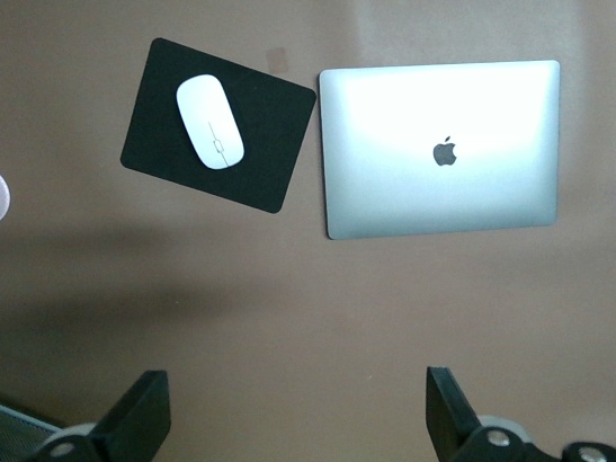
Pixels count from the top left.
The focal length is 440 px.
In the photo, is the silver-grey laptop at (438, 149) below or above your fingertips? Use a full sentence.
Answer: The silver-grey laptop at (438, 149) appears above the fingertips in the photo.
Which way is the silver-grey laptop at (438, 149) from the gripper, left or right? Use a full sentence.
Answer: The silver-grey laptop at (438, 149) lies to the gripper's right.
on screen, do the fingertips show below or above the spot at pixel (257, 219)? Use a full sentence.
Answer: In the photo, the fingertips are below the spot at pixel (257, 219).
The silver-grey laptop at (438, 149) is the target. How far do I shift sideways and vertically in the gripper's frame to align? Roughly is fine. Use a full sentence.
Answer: To center the silver-grey laptop at (438, 149) on the tool axis, the gripper moves 15 cm right and 11 cm up.
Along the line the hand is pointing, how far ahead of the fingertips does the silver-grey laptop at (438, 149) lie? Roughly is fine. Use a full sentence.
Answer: The remaining forward travel before the fingers are even with the silver-grey laptop at (438, 149) is 40 cm.
